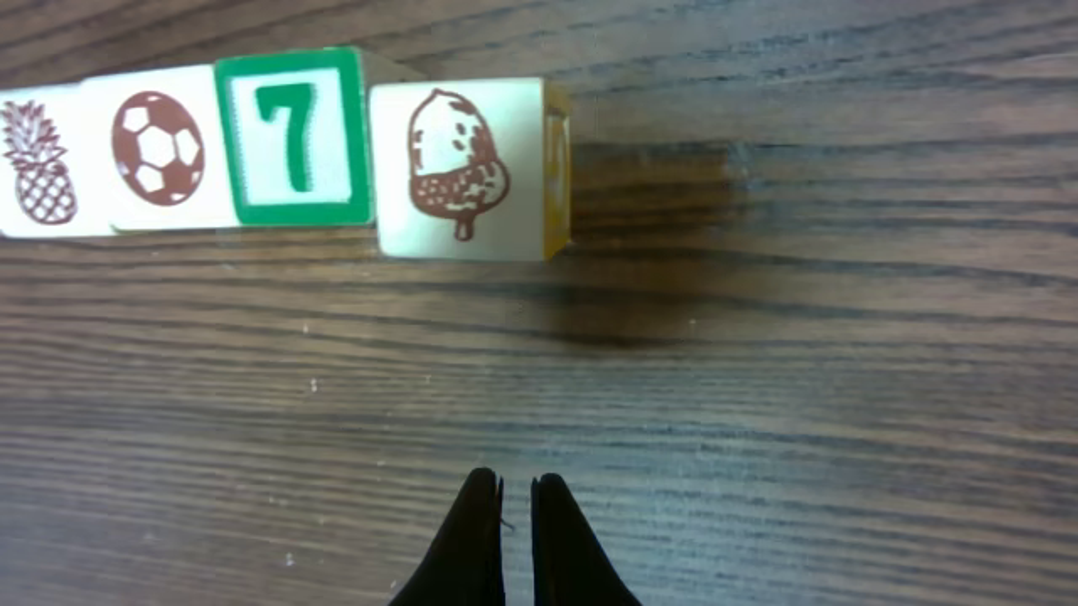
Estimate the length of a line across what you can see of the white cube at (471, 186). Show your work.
Actual size ≈ 2.9 cm
Edges: (468, 81), (474, 258)
Size in the image = √((474 − 468)² + (258 − 81)²) = 177 px
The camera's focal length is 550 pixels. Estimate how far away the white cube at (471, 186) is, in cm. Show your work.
Depth = focal length × actual size / size in the image = 550 × 2.9 / 177 = 9.0 cm
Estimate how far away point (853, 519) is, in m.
0.121
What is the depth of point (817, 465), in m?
0.120
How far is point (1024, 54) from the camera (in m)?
0.096
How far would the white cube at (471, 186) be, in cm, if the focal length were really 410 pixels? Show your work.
Depth = focal length × actual size / size in the image = 410 × 2.9 / 177 = 6.7 cm
